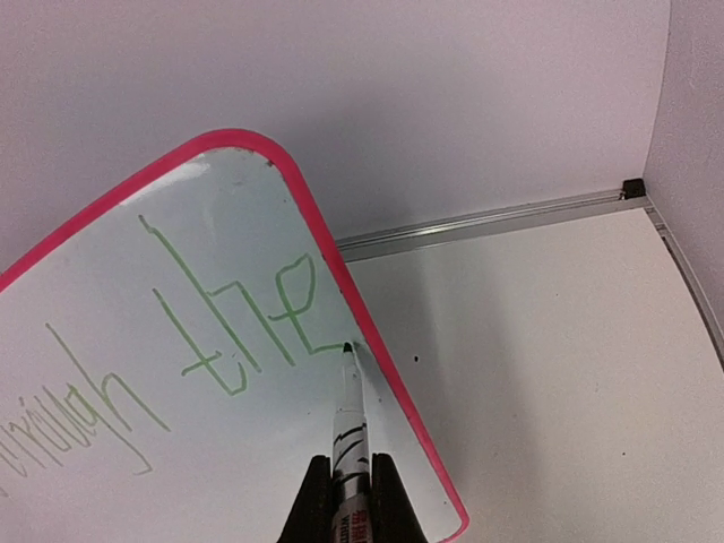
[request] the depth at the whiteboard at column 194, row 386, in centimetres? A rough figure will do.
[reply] It's 15 cm away.
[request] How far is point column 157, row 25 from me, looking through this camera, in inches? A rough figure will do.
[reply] 11 in or so.
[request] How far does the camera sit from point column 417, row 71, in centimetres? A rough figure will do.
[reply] 34 cm, roughly.
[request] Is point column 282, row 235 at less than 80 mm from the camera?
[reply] no
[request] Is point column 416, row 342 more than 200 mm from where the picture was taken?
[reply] yes
